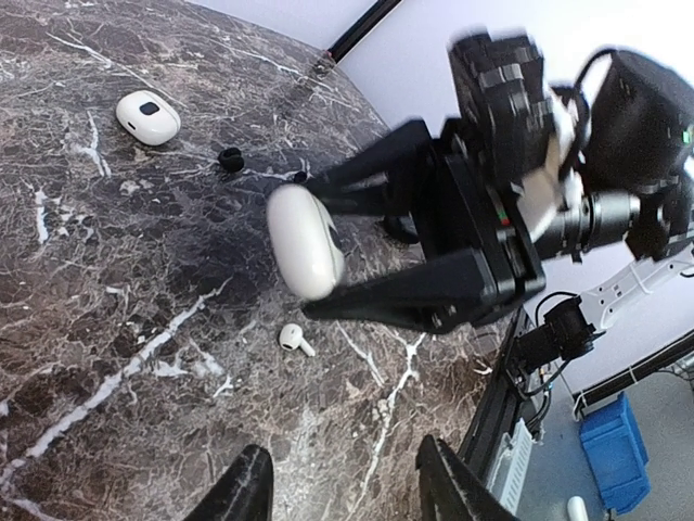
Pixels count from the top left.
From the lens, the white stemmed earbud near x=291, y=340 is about twenty-five centimetres away.
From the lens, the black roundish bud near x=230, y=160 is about thirty-one centimetres away.
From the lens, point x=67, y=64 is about twenty-three centimetres away.
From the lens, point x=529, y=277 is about fourteen centimetres away.
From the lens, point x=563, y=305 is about forty-nine centimetres away.
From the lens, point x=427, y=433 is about thirty-one centimetres away.
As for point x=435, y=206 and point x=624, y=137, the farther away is point x=435, y=206.
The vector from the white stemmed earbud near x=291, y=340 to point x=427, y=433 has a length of sixteen centimetres.
